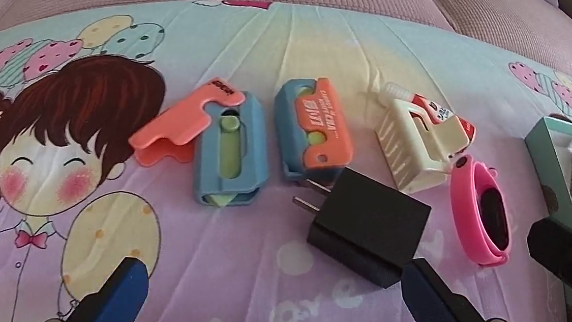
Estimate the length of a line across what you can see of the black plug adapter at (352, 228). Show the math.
Real span: about 4.3 cm
Opposite edges: (337, 260), (376, 181)
Span in pixels = sqrt((376 - 337)^2 + (260 - 181)^2) = 88 px
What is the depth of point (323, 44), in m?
0.243
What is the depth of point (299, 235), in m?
0.159
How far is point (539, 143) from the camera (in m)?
0.185
